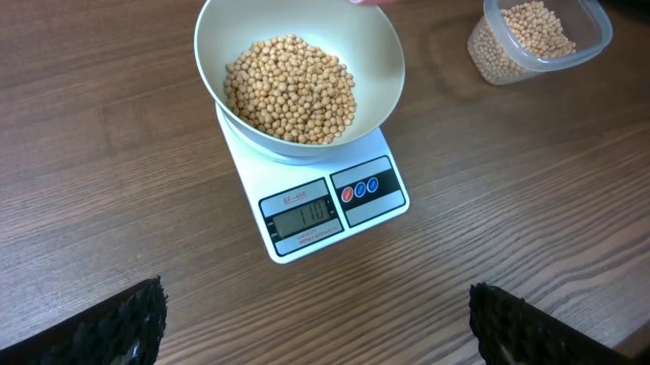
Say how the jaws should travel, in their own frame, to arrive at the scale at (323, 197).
0.002 m left / 0.079 m down / 0.208 m forward
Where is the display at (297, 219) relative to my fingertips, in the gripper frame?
0.027 m left / 0.094 m down / 0.190 m forward
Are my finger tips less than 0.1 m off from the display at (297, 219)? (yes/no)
No
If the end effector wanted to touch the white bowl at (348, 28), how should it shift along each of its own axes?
0.022 m right / 0.066 m up / 0.276 m forward
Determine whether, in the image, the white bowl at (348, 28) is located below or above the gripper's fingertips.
Above
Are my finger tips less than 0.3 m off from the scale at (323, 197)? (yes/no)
Yes
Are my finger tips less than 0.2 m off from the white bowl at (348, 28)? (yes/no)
No
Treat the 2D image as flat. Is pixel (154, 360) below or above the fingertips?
Below
